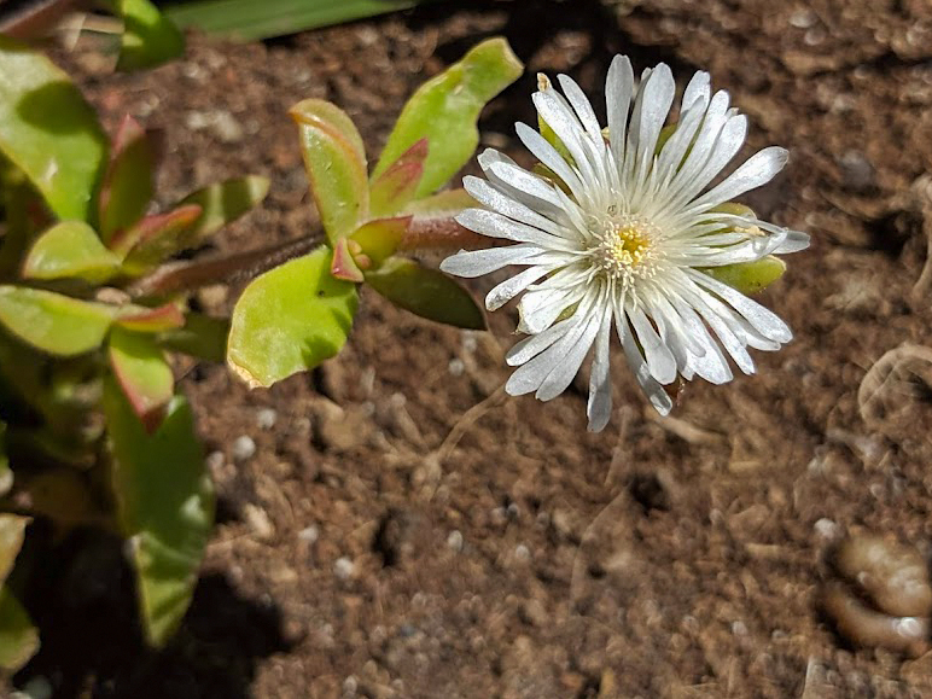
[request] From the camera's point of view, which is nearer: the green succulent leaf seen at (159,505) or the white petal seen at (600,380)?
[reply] white petal
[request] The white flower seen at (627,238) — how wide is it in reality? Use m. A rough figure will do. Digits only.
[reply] 0.02
